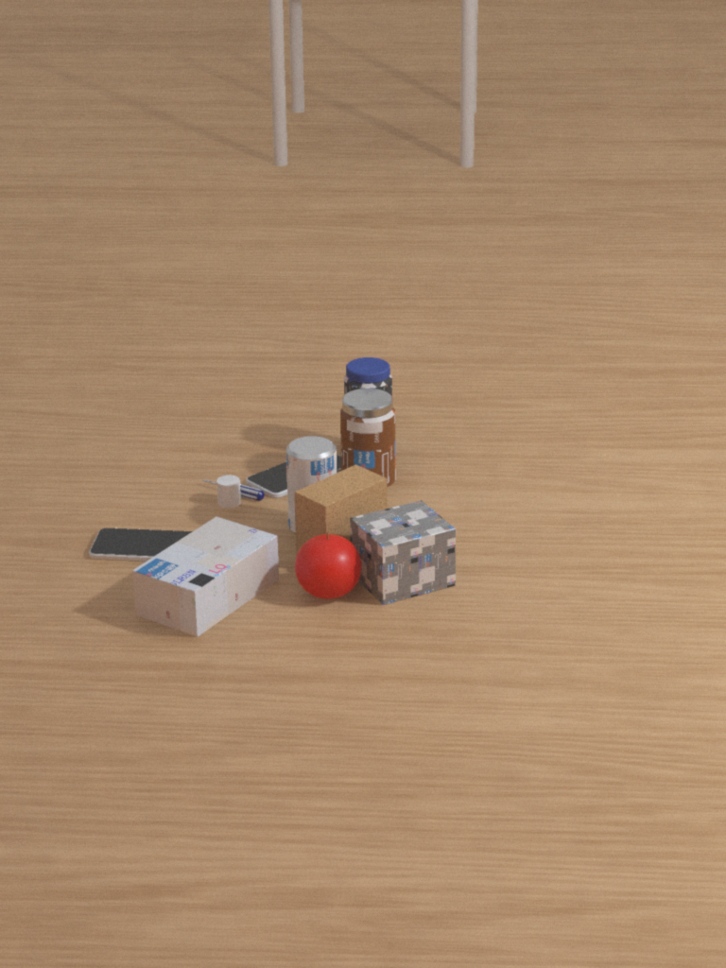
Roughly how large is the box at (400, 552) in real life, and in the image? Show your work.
True span ~ 12.1 cm
Edge pixels: (362, 562), (455, 539)
Apparent span = sqrt((455 - 362)**2 + (562 - 539)**2) = 96 px
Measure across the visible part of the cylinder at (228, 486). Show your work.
True span ~ 4.3 cm
Edge pixels: (228, 475), (229, 506)
Apparent span = sqrt((229 - 228)**2 + (506 - 475)**2) = 31 px
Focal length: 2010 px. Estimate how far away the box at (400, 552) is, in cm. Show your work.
Distance from the camera = focal length * true span / apparent span = 2010 * 12.1 / 96 = 253.3 cm
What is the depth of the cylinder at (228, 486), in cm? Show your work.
Distance from the camera = focal length * true span / apparent span = 2010 * 4.3 / 31 = 278.8 cm
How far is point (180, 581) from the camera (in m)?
2.441
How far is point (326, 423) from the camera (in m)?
2.991
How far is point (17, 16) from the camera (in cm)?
526.3
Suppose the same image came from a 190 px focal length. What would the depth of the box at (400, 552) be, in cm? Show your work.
Distance from the camera = focal length * true span / apparent span = 190 * 12.1 / 96 = 23.9 cm
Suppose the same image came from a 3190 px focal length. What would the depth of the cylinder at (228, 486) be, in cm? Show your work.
Distance from the camera = focal length * true span / apparent span = 3190 * 4.3 / 31 = 442.5 cm
